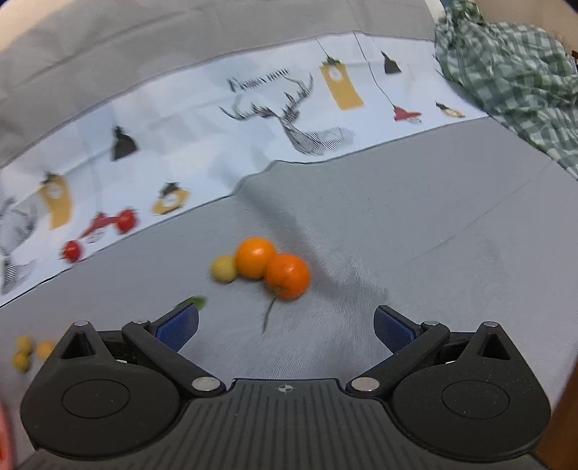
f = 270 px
Distance of the point at (432, 315) from the lens? -> 189 millimetres
What's the depth of the point at (279, 337) in this frame? -> 203 millimetres
Along the viewing direction, how far away is the point at (313, 25)? -> 453 millimetres
